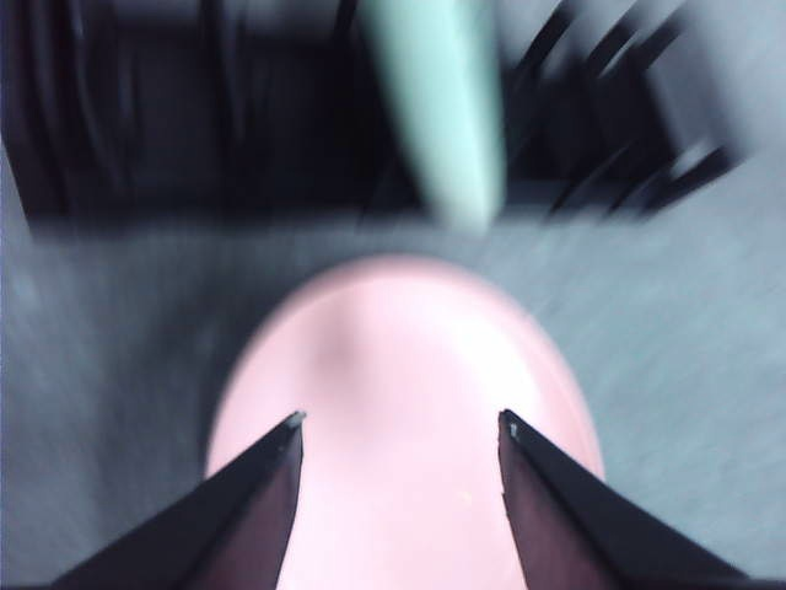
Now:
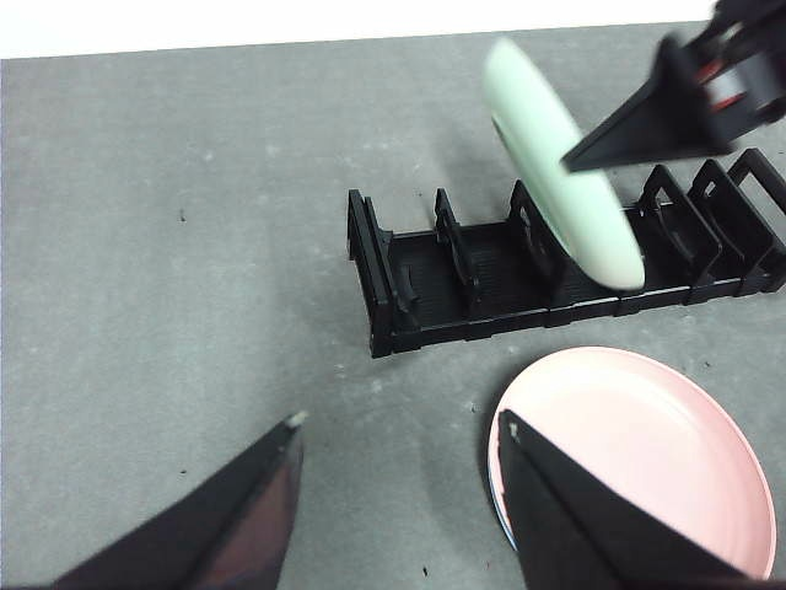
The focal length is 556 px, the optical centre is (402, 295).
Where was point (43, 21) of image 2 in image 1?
out of view
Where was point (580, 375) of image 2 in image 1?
[396, 305]
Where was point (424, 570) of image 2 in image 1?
out of view
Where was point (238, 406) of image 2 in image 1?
out of view
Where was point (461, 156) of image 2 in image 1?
out of view
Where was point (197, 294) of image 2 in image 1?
out of view
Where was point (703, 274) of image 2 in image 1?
[584, 180]
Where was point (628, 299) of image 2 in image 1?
hidden
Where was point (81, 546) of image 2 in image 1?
out of view
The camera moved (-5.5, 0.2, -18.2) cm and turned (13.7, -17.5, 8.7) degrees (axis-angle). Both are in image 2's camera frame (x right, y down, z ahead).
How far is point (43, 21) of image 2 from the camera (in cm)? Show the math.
Match in image 1: out of view, so can't triangulate
Depth ≈ 62.5 cm
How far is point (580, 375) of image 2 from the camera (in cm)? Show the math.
Match in image 1: (396, 305)
Lens distortion: small
Without the rotation = (396, 305) rotated by (-13.7, 17.5, -8.7) degrees = (586, 433)
Parallax in y = 433 − 375 = 58 px
Pixels from centre = 433 − 295 = 138 px
Depth = (focal length × move down − pixels from centre × move ahead) / parallax = (556 × 0.2 − 138 × (-18.2)) / 58 = (111.2 − (-2511.6)) / 58 = 2622.8 / 58 = 45.2 cm
